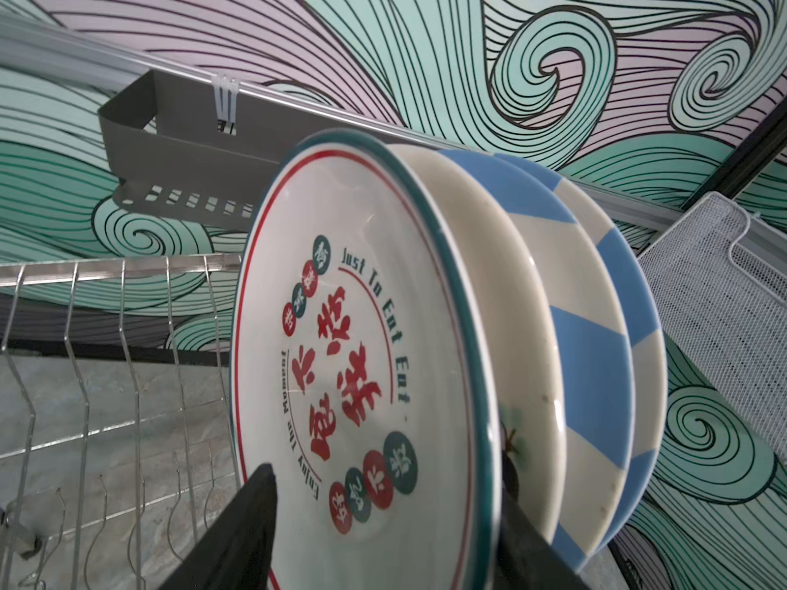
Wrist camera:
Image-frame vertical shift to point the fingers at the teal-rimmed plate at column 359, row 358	up
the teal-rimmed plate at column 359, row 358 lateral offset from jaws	left by 0.2 cm
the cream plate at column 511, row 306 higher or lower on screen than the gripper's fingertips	higher
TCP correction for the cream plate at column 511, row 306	right by 3.9 cm and up by 4.4 cm
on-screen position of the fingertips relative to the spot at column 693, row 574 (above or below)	above
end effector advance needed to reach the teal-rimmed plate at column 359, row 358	3.5 cm
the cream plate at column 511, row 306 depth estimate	8.8 cm
